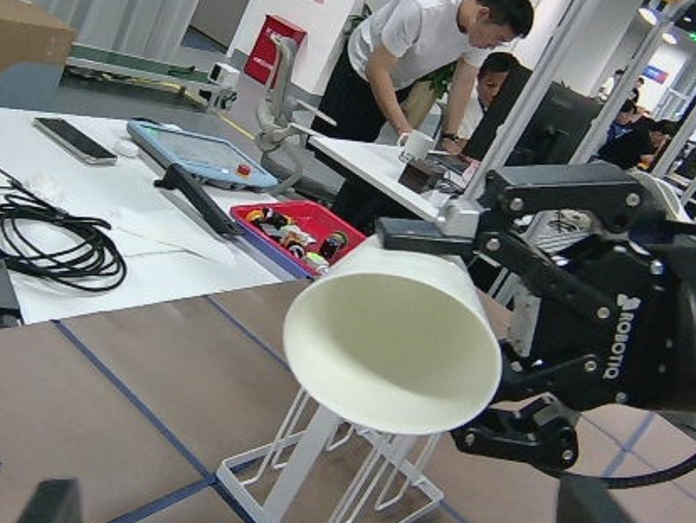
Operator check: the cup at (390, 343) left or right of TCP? Right
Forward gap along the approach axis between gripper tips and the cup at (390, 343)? About 6.8 inches
